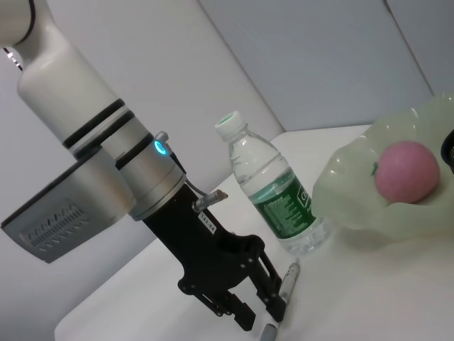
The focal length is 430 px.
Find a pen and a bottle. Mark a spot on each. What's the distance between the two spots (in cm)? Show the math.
Pen: pixel (286, 280), depth ≈ 45.5 cm
Bottle: pixel (273, 188), depth ≈ 46.6 cm
Offset in the image plane ≈ 9.8 cm
Depth offset = 46.6 - 45.5 = 1.1 cm
Distance = sqrt(offset in the image plane^2 + depth offset^2) = sqrt(9.8^2 + 1.1^2) = 9.9 cm
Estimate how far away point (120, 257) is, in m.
0.866
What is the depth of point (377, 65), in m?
0.605
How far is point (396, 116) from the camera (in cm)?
52.1
